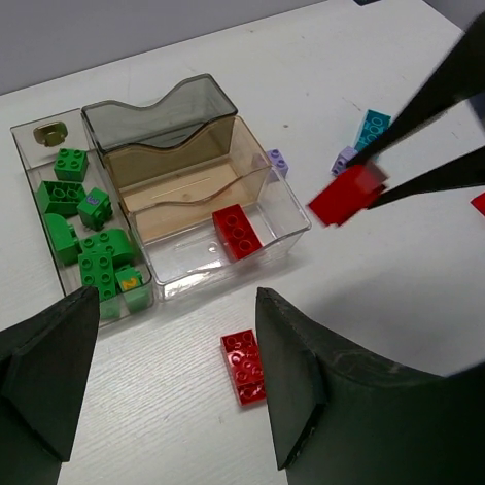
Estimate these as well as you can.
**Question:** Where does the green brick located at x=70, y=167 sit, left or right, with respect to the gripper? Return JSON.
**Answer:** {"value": "left"}

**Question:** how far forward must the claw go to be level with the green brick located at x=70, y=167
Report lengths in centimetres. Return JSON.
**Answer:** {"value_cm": 29}

